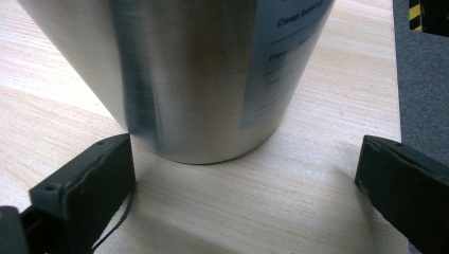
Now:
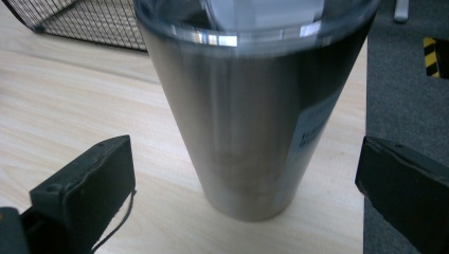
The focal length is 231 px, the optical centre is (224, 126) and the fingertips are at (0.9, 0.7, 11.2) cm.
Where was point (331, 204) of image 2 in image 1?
[347, 132]
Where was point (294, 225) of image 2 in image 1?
[280, 169]
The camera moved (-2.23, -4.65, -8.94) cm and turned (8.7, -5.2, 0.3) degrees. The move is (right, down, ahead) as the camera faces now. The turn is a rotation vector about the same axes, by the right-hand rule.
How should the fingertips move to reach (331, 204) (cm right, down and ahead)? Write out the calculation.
In image 1: (347, 132)
Lens distortion: small
With the camera's turn undone = (347, 132) rotated by (-8.7, 5.2, -0.3) degrees = (378, 168)
Parallax in x = 378 - 331 = 47 px
Pixels from centre = 378 - 224 = 154 px
Depth = (focal length * move right - pixels from centre * move ahead) / parallax = (231 * (-2.23) - 154 * (-8.94)) / 47 = (-515.13 - (-1376.76)) / 47 = 861.63 / 47 = 18.3 cm
Right of the camera ≈ 8.7 cm
Down from the camera ≈ 6.3 cm
From the fingertips = (right, down, depth) - fingertips = (8.7, 6.3, 18.3) - (0.9, 0.7, 11.2) = (7.8, 5.6, 7.1) cm
Would the fingertips close on that exact spot? no
